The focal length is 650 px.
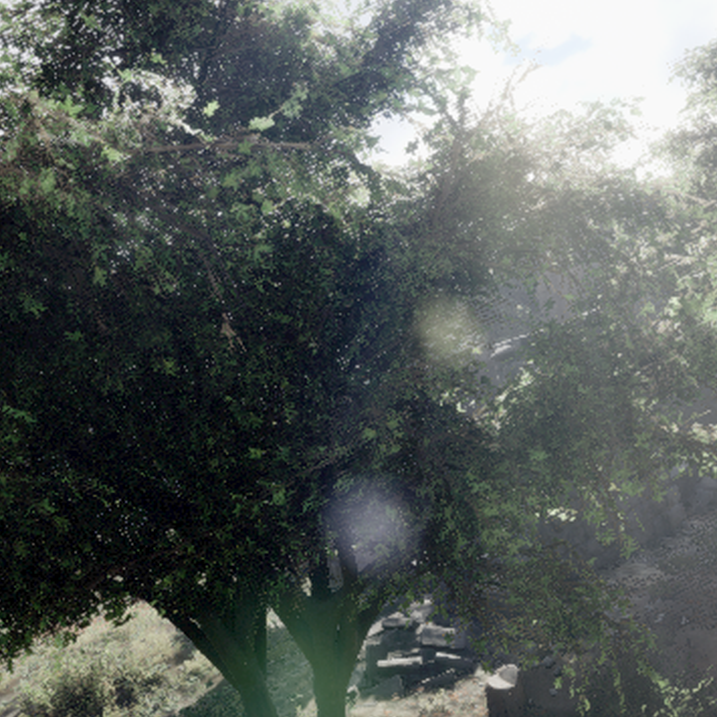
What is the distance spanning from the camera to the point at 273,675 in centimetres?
1093

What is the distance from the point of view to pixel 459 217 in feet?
12.1

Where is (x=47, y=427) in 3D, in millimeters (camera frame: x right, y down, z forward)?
(-1866, 442, 4101)

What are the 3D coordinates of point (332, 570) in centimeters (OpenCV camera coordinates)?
(-56, 507, 1502)

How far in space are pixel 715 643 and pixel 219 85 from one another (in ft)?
29.7

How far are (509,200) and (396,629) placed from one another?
29.4 feet

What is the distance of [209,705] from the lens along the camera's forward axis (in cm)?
1015

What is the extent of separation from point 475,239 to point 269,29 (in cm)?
208

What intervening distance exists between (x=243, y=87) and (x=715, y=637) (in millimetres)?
9021

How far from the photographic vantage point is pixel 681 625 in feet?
29.3

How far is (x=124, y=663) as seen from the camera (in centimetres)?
1229

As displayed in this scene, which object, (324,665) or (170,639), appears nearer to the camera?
(324,665)

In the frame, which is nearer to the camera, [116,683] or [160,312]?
[160,312]

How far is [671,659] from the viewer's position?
8339 millimetres

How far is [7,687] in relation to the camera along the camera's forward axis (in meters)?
12.9

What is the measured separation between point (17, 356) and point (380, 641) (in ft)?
29.5

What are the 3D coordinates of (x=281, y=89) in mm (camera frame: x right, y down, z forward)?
(-518, -1903, 4924)

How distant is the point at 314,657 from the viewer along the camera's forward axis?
219 inches

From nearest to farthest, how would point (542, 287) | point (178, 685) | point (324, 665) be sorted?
point (324, 665) < point (178, 685) < point (542, 287)

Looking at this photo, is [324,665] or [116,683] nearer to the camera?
[324,665]

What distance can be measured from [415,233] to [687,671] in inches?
281

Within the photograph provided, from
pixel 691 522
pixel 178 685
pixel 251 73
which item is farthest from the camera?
pixel 691 522

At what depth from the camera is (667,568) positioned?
10.4 meters
